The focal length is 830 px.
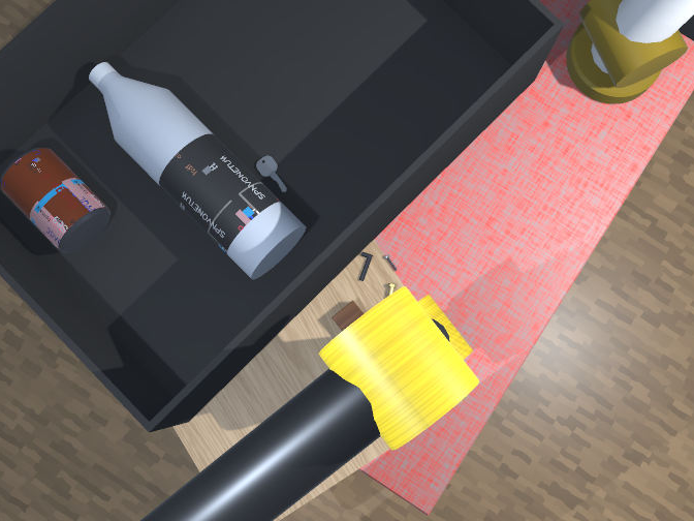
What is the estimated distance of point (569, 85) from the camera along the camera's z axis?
40.61 inches

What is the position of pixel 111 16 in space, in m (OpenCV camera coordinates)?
(-0.274, -0.285, 0.976)

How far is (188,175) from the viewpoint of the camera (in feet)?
3.095

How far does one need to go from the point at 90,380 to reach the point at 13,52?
2.894 feet

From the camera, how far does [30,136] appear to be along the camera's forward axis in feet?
3.433

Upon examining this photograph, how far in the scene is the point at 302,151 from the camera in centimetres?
103.1

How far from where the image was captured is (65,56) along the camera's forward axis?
97.0 cm

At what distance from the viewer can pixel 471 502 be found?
5.161 feet

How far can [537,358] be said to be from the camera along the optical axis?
1.604 metres

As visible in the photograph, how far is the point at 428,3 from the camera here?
1050 mm

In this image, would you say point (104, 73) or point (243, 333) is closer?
point (243, 333)

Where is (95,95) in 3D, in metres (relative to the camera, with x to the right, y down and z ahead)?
(-0.315, -0.207, 1.051)

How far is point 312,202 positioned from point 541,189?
28.5 centimetres

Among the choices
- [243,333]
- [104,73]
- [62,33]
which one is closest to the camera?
[243,333]

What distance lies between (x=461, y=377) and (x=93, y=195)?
657 mm

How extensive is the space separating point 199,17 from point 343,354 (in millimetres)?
727

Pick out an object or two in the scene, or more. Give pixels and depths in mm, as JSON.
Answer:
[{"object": "key", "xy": [270, 171], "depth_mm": 1026}, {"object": "can", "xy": [55, 200], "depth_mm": 959}, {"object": "bottle", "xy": [198, 172], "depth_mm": 942}]

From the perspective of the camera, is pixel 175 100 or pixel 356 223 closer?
pixel 356 223
